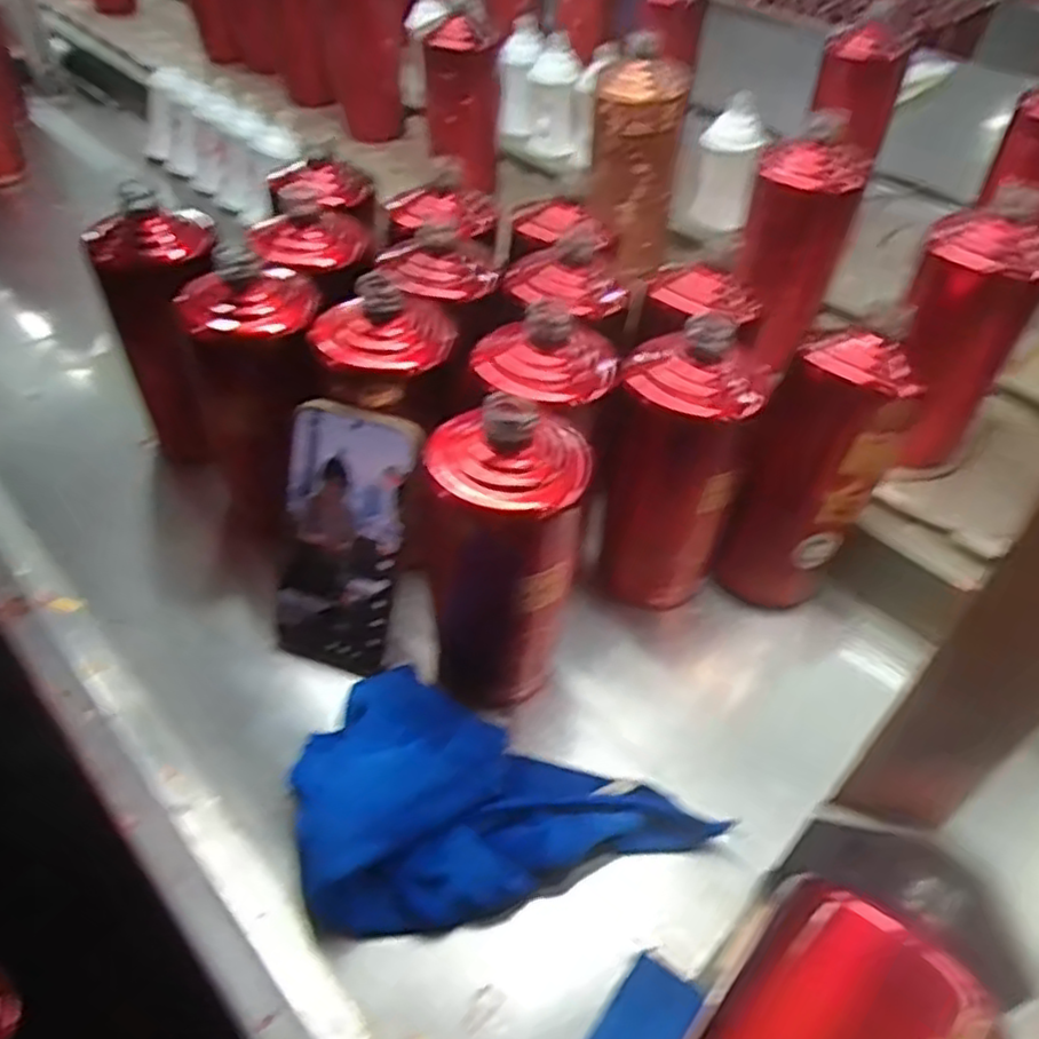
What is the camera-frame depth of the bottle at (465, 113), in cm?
81.5
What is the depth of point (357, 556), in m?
0.475
